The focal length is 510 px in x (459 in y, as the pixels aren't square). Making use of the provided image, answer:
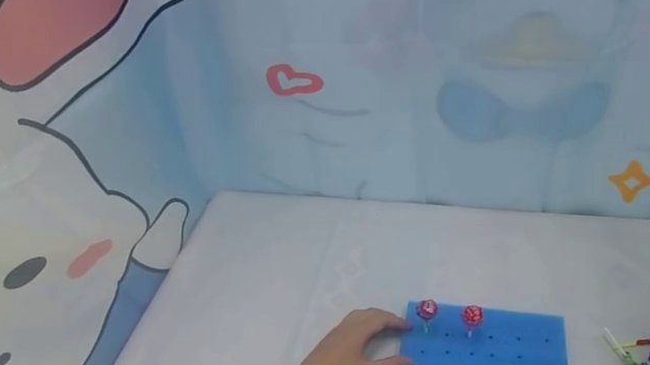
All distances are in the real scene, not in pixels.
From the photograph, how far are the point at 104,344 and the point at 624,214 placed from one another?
28.80 inches

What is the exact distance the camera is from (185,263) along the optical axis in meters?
0.781

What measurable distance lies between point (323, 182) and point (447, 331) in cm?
32.4

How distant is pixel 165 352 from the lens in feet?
2.305

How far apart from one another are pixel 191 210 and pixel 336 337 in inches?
13.75

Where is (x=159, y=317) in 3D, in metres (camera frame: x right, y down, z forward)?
(-0.213, 0.196, 0.727)

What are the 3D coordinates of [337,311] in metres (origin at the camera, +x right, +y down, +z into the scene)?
(0.019, 0.189, 0.689)

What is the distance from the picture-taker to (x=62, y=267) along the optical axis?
0.579m

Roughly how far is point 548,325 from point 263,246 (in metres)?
0.417

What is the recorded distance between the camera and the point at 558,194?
728 mm

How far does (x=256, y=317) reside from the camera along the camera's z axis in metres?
0.704

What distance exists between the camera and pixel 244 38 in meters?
0.599

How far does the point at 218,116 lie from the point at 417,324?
1.332 feet

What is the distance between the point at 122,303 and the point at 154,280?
0.064 meters

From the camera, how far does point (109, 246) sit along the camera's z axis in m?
0.635

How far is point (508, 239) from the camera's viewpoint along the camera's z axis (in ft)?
2.400

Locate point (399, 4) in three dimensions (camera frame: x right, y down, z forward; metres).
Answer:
(0.080, -0.213, 0.527)

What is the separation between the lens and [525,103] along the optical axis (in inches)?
23.40
